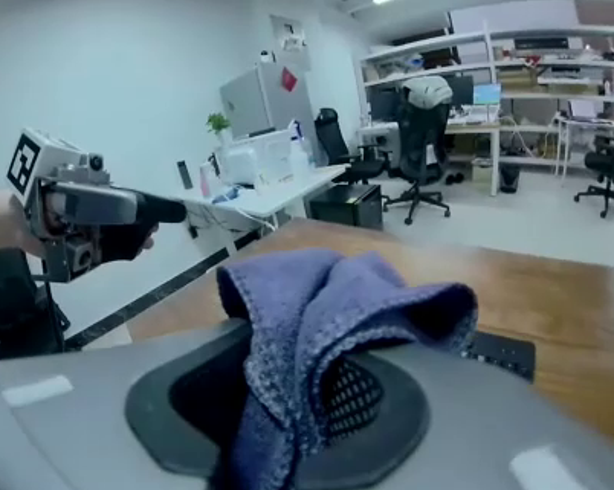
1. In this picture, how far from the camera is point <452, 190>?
That's 2.388 m.
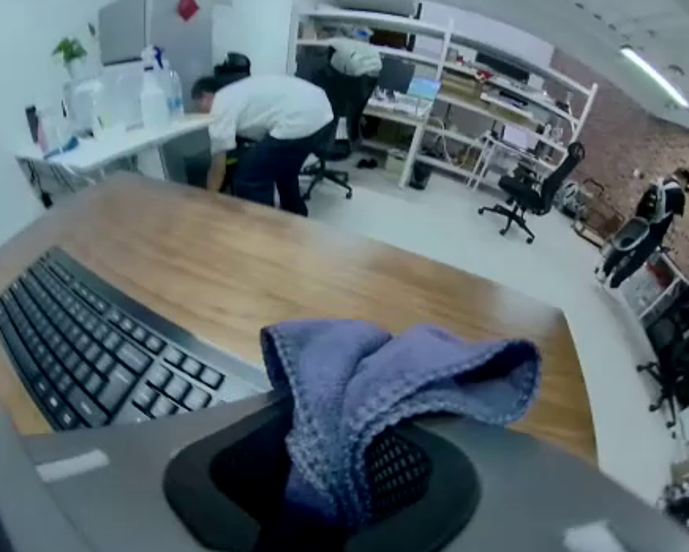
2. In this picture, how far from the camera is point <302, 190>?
That's 1.959 m.
